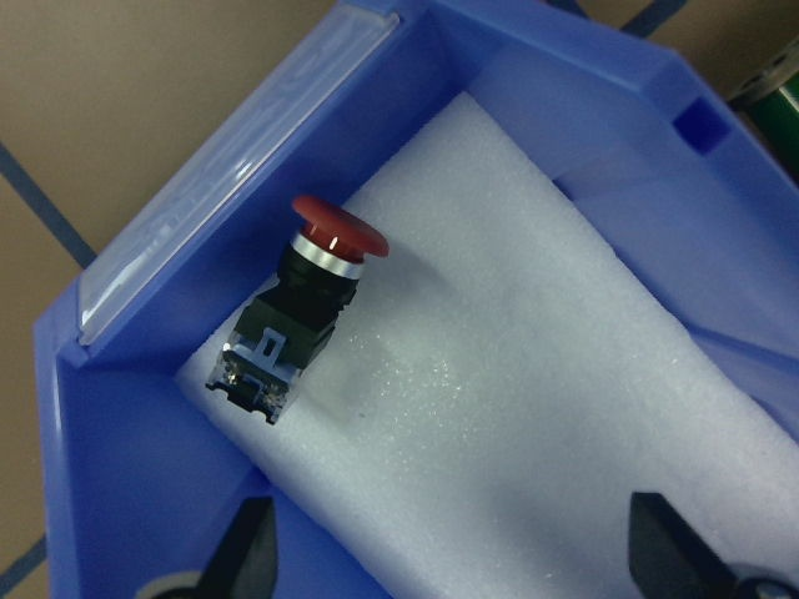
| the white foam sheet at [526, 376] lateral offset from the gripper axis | Right: 37mm. |
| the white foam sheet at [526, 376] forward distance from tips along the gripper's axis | 79mm. |
